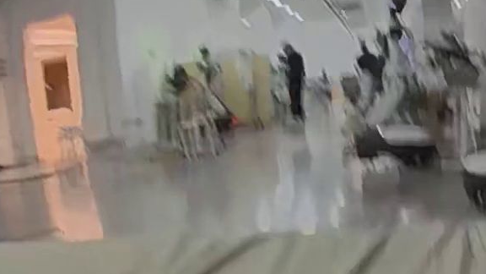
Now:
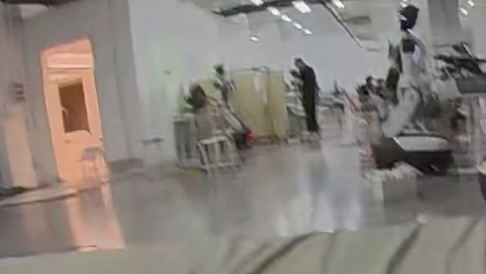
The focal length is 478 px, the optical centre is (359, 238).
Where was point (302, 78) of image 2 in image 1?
[289, 63]
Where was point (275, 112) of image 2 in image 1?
[260, 96]
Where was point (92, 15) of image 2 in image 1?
out of view
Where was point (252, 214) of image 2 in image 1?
[232, 200]
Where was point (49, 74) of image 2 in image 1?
[32, 51]
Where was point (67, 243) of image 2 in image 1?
[42, 225]
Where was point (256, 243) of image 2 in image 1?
[206, 242]
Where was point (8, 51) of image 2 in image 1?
out of view
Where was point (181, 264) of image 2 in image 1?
[122, 265]
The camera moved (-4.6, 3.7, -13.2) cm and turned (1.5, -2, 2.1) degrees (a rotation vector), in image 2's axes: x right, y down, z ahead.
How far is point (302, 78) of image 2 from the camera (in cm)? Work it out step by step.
Same point in image 1: (289, 63)
Lens distortion: too large to triangulate
Depth by eye ≈ 724.2 cm
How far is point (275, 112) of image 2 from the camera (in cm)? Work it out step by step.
Same point in image 1: (260, 96)
Lens distortion: too large to triangulate
Depth by eye ≈ 738.9 cm
